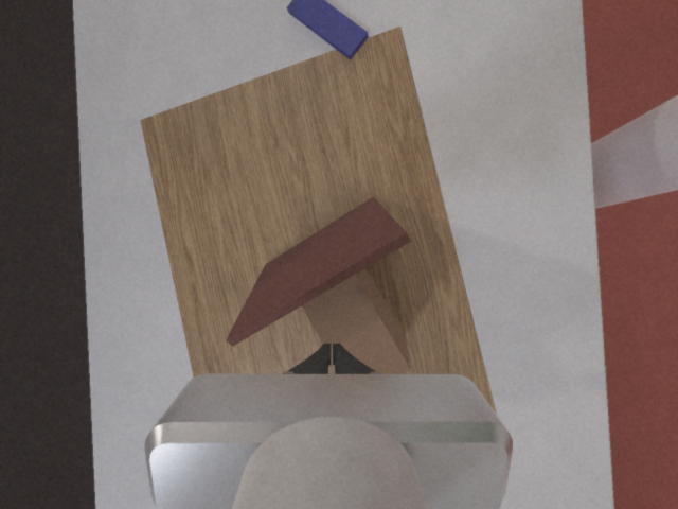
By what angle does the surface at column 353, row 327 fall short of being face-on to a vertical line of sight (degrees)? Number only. 0
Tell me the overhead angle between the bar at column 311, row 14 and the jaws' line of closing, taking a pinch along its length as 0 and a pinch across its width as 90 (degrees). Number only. 41
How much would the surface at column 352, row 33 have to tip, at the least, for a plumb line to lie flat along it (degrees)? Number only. 90
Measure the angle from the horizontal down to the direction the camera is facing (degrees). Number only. 80
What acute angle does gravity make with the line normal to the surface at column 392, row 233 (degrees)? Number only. 66
